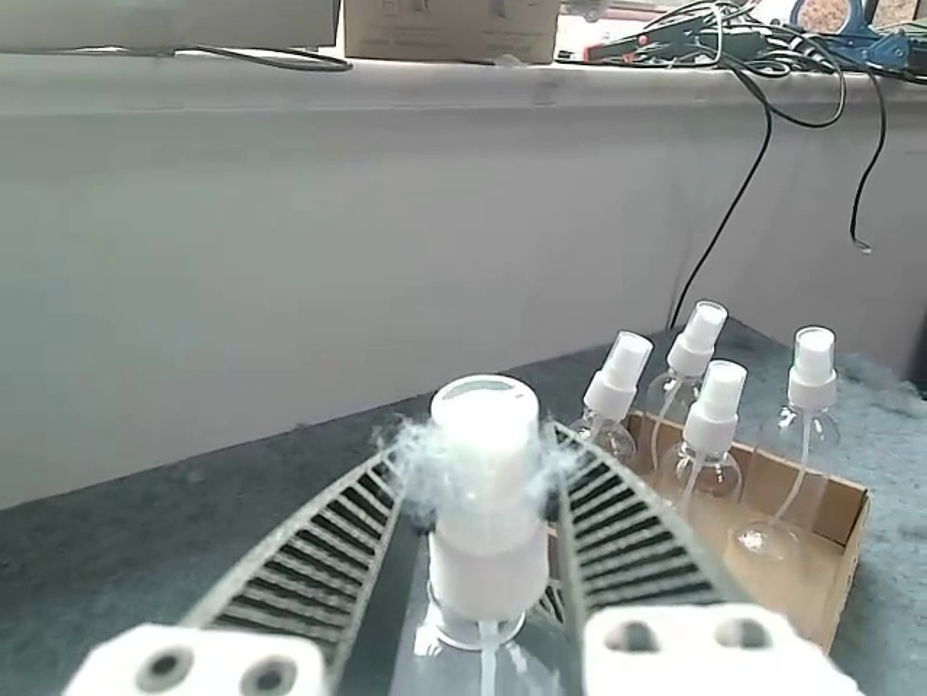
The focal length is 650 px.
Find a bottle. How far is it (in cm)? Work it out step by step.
Location: (700, 471)
Edge pixels: (664, 454), (730, 456)
Size in pixels = sqrt((730 - 664)^2 + (456 - 454)^2) = 66 px
Actual size ≈ 3.2 cm
Depth = focal length * actual size / size in pixels = 650 * 3.2 / 66 = 31.5 cm
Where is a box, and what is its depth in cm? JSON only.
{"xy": [391, 29], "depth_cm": 47.3}
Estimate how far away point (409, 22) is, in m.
0.477
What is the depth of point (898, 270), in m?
0.974
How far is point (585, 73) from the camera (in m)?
0.514
